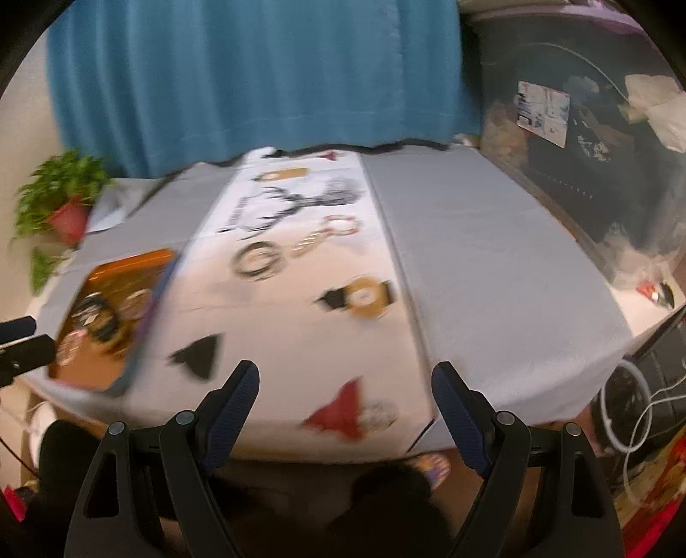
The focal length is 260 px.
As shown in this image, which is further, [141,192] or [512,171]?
[141,192]

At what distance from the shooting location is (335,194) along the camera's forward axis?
452 millimetres

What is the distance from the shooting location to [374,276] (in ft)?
1.002

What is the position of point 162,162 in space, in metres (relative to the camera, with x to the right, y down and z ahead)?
(-0.534, -0.379, 0.578)

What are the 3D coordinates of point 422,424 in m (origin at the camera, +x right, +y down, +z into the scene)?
(0.066, 0.112, 0.195)

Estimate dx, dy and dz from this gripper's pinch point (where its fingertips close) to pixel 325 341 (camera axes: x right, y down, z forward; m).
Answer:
(-0.019, 0.012, 0.121)

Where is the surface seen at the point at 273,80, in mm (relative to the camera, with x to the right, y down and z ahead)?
(-164, -492, 462)

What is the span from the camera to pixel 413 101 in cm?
51.6

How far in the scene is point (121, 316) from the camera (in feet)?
0.935

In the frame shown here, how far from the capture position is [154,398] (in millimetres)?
207

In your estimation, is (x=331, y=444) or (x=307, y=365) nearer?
(x=331, y=444)

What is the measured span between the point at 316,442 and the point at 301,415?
0.027m

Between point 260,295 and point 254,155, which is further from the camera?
point 254,155

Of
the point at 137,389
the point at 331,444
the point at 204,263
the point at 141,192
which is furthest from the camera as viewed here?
the point at 141,192

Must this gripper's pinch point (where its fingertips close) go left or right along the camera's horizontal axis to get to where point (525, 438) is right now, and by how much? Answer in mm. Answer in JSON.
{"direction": "right", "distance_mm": 55}

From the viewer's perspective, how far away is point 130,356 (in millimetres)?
223

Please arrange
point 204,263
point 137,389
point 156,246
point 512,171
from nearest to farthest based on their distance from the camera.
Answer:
1. point 137,389
2. point 204,263
3. point 156,246
4. point 512,171

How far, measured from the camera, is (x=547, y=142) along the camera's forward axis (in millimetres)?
334

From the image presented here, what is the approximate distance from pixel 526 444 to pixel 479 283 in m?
0.261

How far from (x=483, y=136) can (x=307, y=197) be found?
552mm

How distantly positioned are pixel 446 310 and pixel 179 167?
2.673 ft

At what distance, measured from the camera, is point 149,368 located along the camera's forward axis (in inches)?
9.10

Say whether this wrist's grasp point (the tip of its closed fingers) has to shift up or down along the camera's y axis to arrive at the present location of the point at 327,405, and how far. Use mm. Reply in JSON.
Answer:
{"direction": "down", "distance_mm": 60}

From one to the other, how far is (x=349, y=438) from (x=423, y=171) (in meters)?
0.524

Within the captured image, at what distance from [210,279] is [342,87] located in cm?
51.6

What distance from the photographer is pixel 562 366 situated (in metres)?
0.202

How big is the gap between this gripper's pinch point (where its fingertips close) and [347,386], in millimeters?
100
